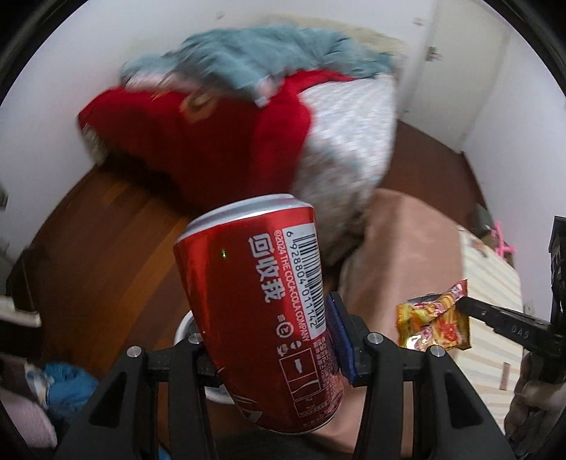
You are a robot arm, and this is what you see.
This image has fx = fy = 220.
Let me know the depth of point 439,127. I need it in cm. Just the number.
176.5
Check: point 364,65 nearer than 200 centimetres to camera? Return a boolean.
True
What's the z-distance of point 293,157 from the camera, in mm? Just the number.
527
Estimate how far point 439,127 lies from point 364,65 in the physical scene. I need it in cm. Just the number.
140.1
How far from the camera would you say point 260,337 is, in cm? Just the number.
6.7
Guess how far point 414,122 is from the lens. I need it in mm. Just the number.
1902
